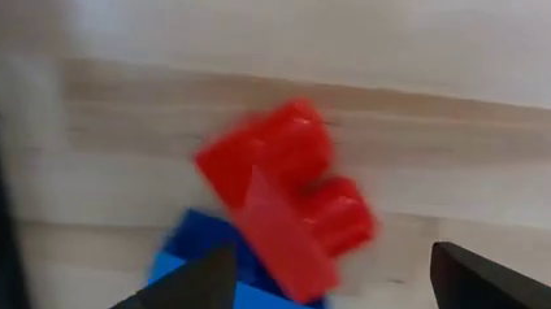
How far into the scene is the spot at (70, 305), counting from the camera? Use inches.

It's 7.8 in away.

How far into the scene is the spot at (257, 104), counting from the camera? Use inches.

It's 5.9 in away.

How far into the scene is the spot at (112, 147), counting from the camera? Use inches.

It's 6.4 in away.

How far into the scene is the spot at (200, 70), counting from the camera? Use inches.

It's 5.8 in away.

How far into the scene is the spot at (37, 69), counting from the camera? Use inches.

It's 6.1 in away.

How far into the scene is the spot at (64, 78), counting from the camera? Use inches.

It's 6.1 in away.

